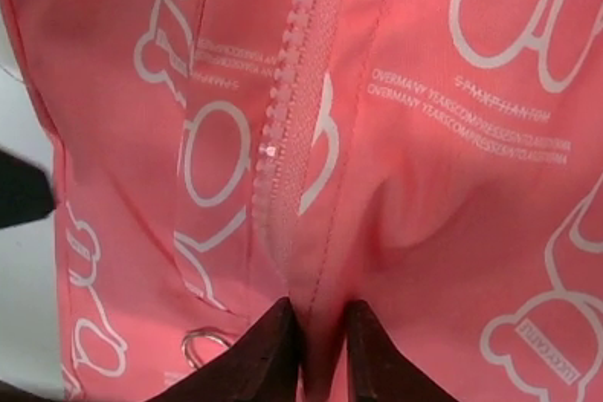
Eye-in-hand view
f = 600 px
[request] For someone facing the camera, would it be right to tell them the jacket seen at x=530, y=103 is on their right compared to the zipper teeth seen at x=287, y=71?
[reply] no
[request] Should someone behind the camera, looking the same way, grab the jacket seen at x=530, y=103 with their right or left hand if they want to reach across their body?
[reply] left
